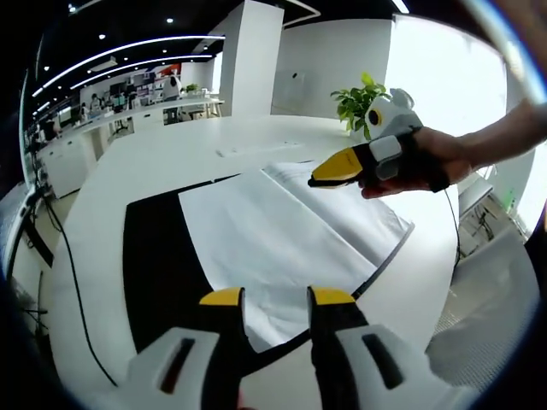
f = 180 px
the spot at pixel <285, 218> distance from viewpoint (millimeters):
272
depth reading for the potted plant at <359, 98> (millimeters):
709
the spot at pixel <165, 85> distance from viewpoint (millimeters):
3001
the folder at <154, 256> distance to camera (millimeters):
189
camera-to-spot at pixel <249, 98> distance (millimeters):
2546
